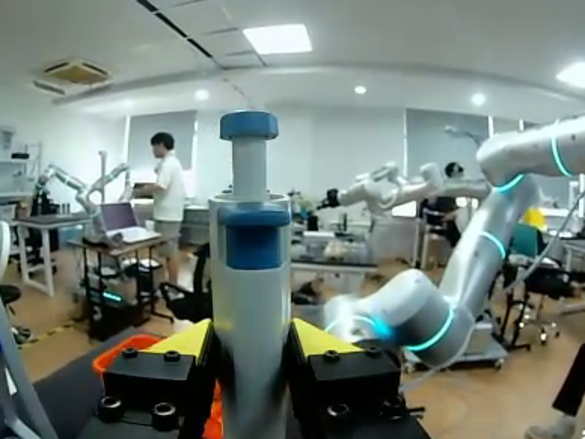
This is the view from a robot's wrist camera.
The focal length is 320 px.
From the camera's point of view, which is nearer: the spot at pixel (483, 288) or the spot at pixel (480, 397)? Tell me briefly. Should be the spot at pixel (483, 288).
Which of the spot at pixel (234, 79) and the spot at pixel (116, 9) is the camera farther from? Tell me briefly. The spot at pixel (234, 79) is further away.
What is the distance between the camera and the spot at pixel (266, 44) (metres)? Tell me briefly. Roughly 2.84 m from the viewpoint.
what depth is the spot at pixel (478, 397) at
In metres, please. Tell me briefly. Roughly 1.46 m from the viewpoint.
What distance separates the spot at pixel (35, 80) from the camera (metres)? Tell me briefly. Close to 3.01 m.
